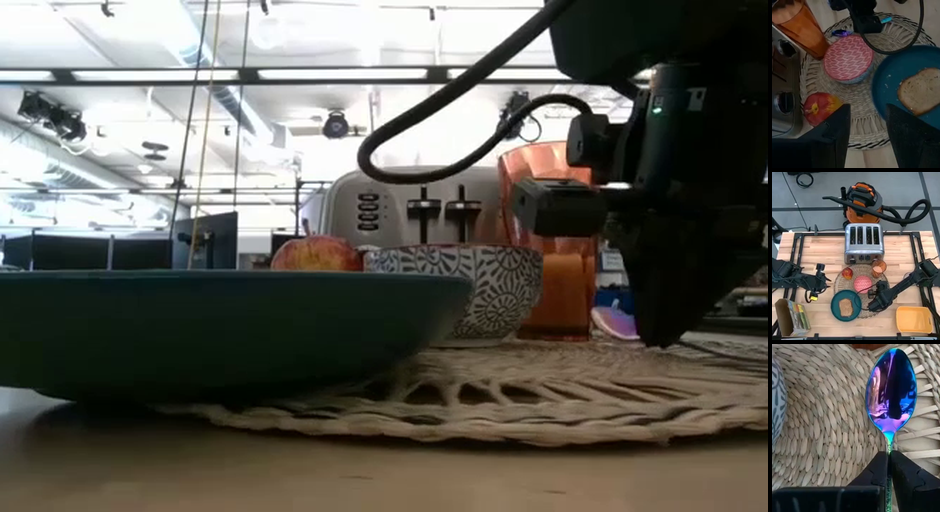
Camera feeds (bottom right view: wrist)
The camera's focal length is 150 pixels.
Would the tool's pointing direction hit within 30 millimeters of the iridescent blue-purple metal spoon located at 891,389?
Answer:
No
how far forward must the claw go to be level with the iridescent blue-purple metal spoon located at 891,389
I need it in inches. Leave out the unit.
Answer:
0.4
